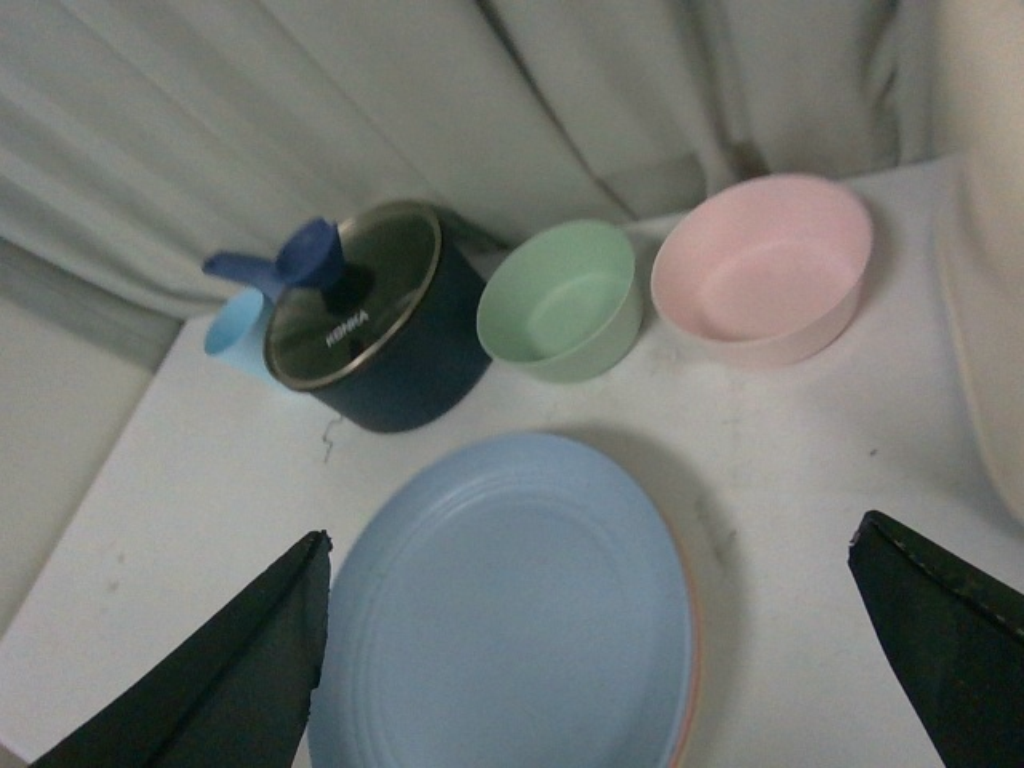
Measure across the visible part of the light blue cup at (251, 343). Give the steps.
Actual size: about 6.7 cm
Edges: (240, 370), (270, 301)
Apparent size = sqrt((270 - 240)^2 + (370 - 301)^2) = 75 px
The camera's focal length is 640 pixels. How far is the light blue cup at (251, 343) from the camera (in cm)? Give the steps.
Depth = focal length * actual size / apparent size = 640 * 6.7 / 75 = 57.2 cm
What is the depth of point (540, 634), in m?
0.341
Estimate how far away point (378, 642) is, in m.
0.387
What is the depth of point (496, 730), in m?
0.326
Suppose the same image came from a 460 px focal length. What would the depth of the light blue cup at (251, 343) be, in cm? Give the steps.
Depth = focal length * actual size / apparent size = 460 * 6.7 / 75 = 41.1 cm
